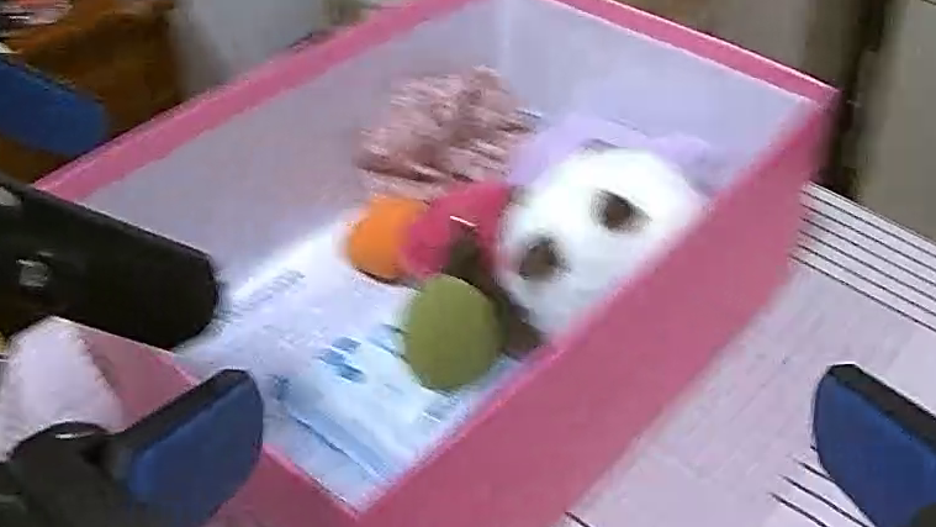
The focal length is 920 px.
### Compared with the pink box at pixel (243, 172), is the green ball on the right or the left in the picture?
right

### Would the gripper, opening to 3 in, be too small for the green ball? Return a boolean.
false

### in the photo, does the green ball have to go down or up to get to the pink box at pixel (243, 172)?
up

